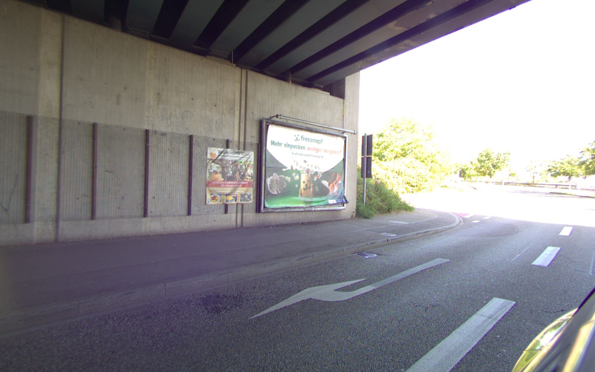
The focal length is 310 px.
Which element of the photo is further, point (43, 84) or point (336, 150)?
point (336, 150)

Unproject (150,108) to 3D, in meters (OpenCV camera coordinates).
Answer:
(-3.48, -1.77, 7.37)

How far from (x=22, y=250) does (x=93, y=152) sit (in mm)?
2155

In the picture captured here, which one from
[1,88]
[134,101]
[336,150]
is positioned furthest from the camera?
[336,150]

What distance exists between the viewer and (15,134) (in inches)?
229

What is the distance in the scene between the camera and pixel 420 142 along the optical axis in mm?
55367

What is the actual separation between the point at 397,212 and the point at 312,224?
6263 millimetres

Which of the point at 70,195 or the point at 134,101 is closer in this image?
the point at 70,195

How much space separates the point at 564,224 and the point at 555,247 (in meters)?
6.96

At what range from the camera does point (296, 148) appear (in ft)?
33.7

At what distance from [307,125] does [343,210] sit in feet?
11.4

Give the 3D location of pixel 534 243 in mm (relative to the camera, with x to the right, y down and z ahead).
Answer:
(6441, 1506, 8660)

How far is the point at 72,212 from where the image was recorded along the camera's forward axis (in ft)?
21.1

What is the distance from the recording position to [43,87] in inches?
240

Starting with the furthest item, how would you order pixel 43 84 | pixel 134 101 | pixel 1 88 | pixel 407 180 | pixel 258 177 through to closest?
pixel 407 180 > pixel 258 177 > pixel 134 101 > pixel 43 84 > pixel 1 88

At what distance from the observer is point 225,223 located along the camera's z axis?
8734 mm

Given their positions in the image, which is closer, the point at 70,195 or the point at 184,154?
the point at 70,195

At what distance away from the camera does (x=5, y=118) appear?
571 centimetres

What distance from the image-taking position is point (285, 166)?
9.94 metres

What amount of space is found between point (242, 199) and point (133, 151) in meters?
3.12

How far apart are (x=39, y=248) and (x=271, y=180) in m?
5.69

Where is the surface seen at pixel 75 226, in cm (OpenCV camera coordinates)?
(-463, 82, 648)

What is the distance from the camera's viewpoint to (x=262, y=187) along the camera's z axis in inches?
369
